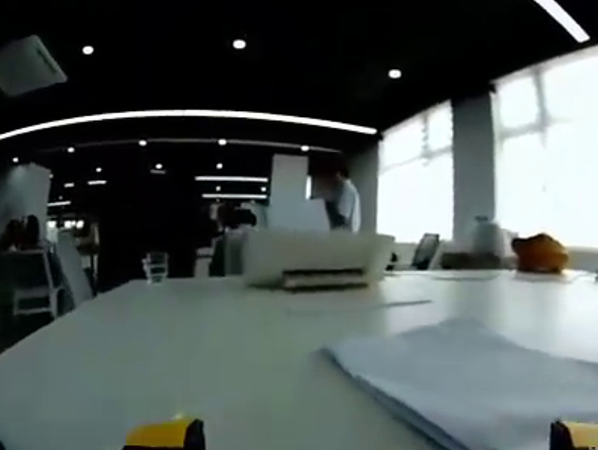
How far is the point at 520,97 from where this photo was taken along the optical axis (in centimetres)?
232.7

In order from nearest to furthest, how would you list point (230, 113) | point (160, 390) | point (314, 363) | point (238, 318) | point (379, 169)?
point (160, 390) → point (314, 363) → point (238, 318) → point (230, 113) → point (379, 169)

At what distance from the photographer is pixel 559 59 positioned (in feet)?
5.943

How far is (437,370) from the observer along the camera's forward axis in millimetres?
246

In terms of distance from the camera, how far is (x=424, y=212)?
12.193ft

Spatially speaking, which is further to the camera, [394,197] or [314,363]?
[394,197]

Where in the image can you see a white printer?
(317, 256)

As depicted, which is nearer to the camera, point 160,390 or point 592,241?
point 160,390

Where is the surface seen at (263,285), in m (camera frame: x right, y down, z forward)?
(-0.098, 0.158, 0.846)

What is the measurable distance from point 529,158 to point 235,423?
3.014m

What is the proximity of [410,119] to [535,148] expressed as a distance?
2.058 m

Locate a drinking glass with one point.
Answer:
(155, 267)

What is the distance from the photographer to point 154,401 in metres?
0.203

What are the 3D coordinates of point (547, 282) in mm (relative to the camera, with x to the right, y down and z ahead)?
(904, 181, 890)

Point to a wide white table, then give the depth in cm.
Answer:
(236, 367), 28.0 cm

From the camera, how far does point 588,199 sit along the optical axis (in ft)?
5.478

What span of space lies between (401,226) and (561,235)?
2.352 m

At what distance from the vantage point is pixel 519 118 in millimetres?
2355

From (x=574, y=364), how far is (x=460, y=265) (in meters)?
2.526

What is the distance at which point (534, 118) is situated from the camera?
7.188 feet
